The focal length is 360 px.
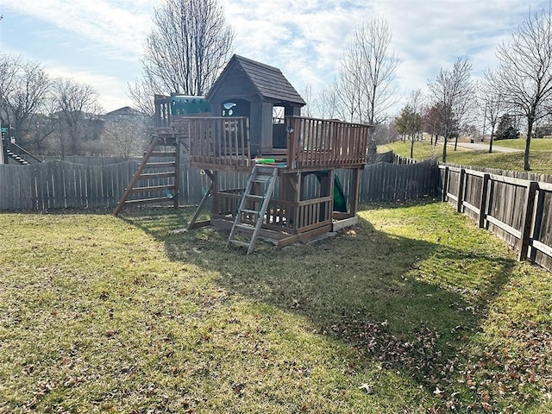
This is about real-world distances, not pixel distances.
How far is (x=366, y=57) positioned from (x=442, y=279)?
53.6ft

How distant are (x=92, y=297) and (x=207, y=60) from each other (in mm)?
17205

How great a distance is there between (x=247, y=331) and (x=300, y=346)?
612 mm

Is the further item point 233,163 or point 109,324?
point 233,163

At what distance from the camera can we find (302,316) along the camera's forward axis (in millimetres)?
4266

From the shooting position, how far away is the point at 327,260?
21.2ft

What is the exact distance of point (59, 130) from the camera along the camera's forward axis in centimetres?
3306

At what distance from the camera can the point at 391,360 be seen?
3.40 meters

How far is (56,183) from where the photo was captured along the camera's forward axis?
425 inches

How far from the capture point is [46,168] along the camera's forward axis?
35.2ft

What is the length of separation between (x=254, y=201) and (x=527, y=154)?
18.6m

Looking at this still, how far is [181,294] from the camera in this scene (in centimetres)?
475

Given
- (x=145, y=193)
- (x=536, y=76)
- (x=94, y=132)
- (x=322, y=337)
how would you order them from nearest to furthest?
(x=322, y=337)
(x=145, y=193)
(x=536, y=76)
(x=94, y=132)

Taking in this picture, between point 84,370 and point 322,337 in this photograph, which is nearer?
point 84,370

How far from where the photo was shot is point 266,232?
304 inches

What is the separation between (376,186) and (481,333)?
1054 centimetres

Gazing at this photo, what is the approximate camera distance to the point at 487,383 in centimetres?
307

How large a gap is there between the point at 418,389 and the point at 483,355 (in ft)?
3.00

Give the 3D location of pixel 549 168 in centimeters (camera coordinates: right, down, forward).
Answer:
(1491, -209, 1956)

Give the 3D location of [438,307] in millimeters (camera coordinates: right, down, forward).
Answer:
(2029, 1254, 4484)

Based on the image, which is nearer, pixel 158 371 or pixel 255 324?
pixel 158 371

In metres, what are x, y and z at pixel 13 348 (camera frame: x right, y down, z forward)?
(-2.45, 1.32, 3.35)

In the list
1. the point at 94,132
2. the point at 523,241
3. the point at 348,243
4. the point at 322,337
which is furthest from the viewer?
the point at 94,132
